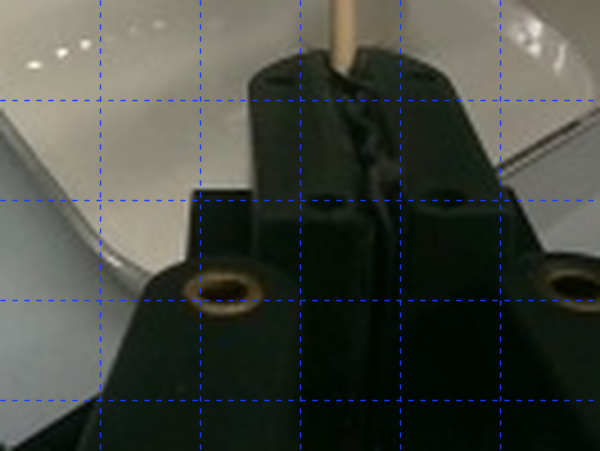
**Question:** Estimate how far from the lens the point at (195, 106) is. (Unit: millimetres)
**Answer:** 218

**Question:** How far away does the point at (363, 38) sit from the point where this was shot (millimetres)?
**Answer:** 243

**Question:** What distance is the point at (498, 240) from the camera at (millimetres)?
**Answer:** 73

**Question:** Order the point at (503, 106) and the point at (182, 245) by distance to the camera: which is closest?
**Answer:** point at (182, 245)

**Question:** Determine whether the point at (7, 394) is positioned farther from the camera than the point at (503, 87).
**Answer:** No.

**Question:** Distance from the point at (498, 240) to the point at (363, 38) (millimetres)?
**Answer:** 177

